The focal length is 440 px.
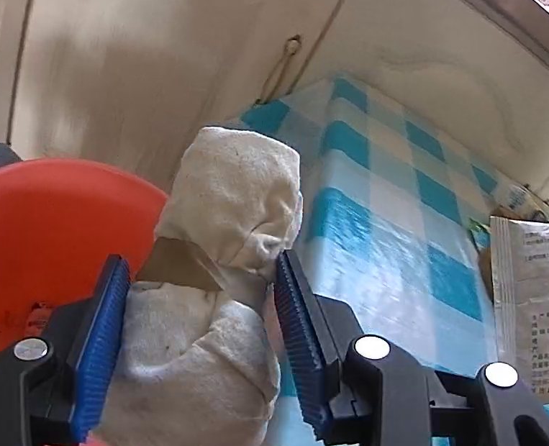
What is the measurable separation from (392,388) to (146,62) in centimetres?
60.1

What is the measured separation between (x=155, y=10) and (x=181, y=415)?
56.2 centimetres

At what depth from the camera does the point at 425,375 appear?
77mm

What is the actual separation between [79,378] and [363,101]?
46.0cm

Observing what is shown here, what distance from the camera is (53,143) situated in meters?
0.71

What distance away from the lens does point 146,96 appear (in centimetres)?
61.5

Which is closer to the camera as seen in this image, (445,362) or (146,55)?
(445,362)

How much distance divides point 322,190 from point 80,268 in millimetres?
236

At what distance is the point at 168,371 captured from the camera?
0.303 feet

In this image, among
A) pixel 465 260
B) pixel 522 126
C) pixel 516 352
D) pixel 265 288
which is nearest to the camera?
pixel 265 288

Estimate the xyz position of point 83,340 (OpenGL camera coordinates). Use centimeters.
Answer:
(-3.7, -2.5, -8.0)

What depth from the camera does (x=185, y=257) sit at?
0.376 ft

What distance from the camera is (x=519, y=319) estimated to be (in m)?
0.18

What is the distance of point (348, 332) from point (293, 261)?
0.03 m

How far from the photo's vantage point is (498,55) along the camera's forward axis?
0.48 metres

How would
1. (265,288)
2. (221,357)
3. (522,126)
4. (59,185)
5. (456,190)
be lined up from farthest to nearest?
(522,126) → (456,190) → (59,185) → (265,288) → (221,357)

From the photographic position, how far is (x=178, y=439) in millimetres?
88

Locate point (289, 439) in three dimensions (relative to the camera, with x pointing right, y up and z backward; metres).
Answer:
(0.010, -0.094, -0.175)

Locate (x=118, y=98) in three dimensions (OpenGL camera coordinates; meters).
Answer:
(-0.237, 0.188, -0.625)

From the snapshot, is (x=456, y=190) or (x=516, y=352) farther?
(x=456, y=190)

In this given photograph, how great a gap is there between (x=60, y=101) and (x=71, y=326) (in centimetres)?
67.8

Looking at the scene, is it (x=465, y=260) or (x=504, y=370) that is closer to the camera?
(x=504, y=370)

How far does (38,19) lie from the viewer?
558 mm
